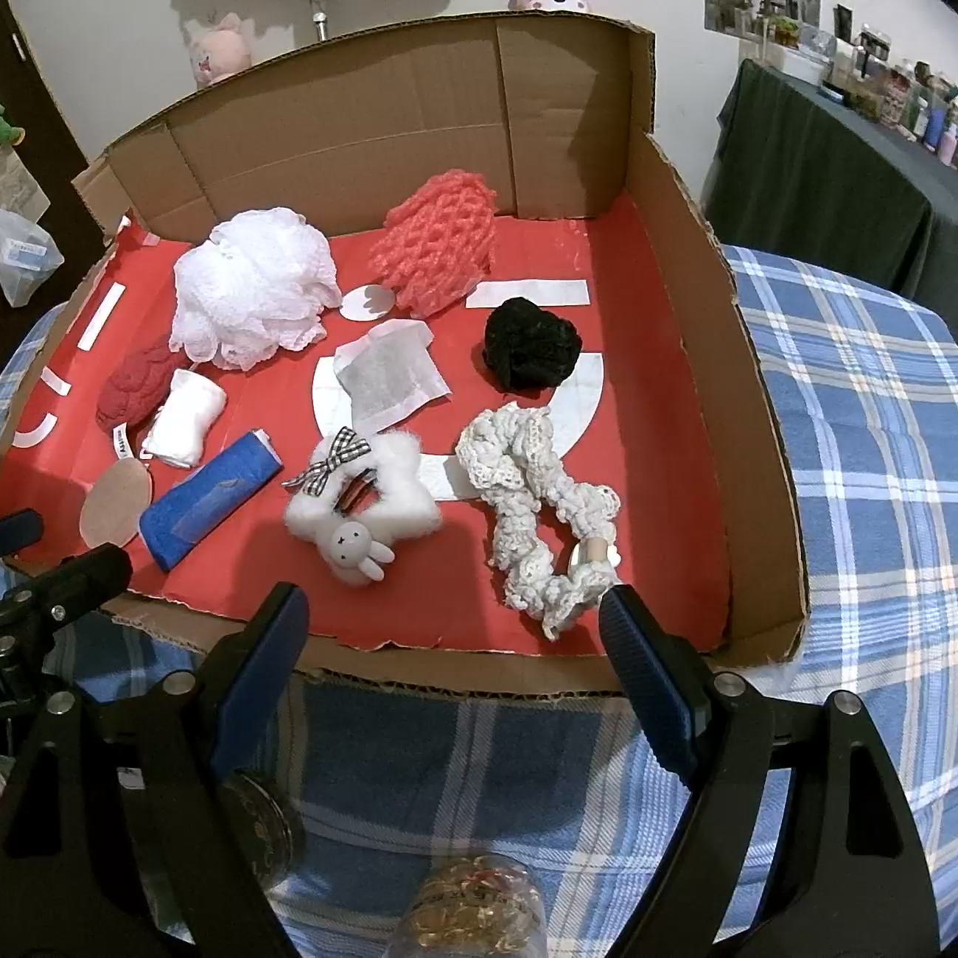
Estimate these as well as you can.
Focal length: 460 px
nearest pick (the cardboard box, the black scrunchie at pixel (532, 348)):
The cardboard box
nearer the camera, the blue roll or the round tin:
The round tin
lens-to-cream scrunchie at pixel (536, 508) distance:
15.6 cm
